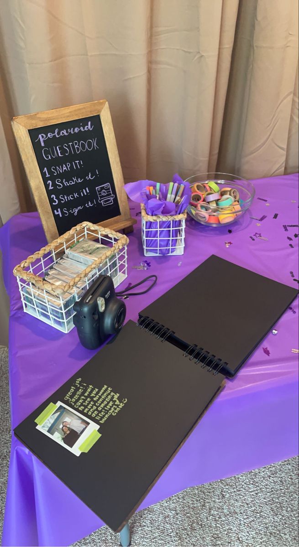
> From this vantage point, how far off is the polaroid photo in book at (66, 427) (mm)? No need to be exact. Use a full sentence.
Along the camera's viewing axis, the polaroid photo in book at (66, 427) is 762 mm out.
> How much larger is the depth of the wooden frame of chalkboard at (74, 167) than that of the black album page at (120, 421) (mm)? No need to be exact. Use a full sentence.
Measured from the camera, the wooden frame of chalkboard at (74, 167) sits behind the black album page at (120, 421) by 283 mm.
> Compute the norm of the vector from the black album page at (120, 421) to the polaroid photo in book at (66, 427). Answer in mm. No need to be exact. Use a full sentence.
The 3D distance between the black album page at (120, 421) and the polaroid photo in book at (66, 427) comes to 77 mm.
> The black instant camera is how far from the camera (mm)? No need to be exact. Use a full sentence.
Relative to the camera, the black instant camera sits at a depth of 839 mm.
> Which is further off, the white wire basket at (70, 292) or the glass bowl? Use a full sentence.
Given the white wire basket at (70, 292) and the glass bowl, the farther one from the lens is the glass bowl.
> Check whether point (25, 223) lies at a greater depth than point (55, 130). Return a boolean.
True
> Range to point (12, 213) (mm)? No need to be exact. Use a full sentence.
Measured from the camera, point (12, 213) is 1201 mm away.
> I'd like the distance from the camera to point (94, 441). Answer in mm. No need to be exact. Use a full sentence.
The distance between the camera and point (94, 441) comes out to 750 mm.
